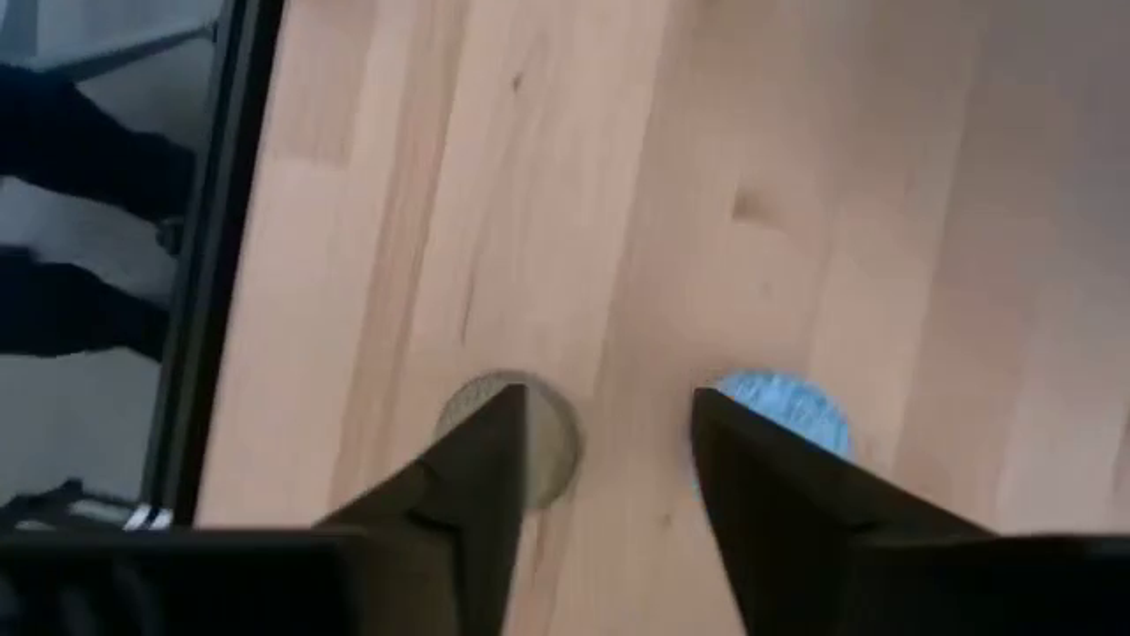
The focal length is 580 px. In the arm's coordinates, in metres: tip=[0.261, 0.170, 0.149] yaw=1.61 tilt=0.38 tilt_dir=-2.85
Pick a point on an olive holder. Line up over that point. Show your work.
Olive holder: at (553, 442)
Where the gripper would land: (620, 360)
Offset right in the image ~ -0.032 m
Offset up in the image ~ -0.039 m
Image right, in the arm's axes = (cos(yaw), sin(yaw)) = (cos(1.61), sin(1.61)) = (-0.039, 0.999)
Image up, in the arm's axes = (-sin(yaw), cos(yaw)) = (-0.999, -0.039)
Move = offset right * image right + offset up * image up = -0.032 * (-0.039, 0.999) + (-0.039) * (-0.999, -0.039) = (0.040, -0.030) m
Target = tip + move = (0.261, 0.170) + (0.040, -0.030) = (0.301, 0.140) m
Length of the move = sqrt(0.040**2 + (-0.030)**2) = 0.050 m
Already lined up (within 0.02 m)? 0.050 >= 0.02, so no
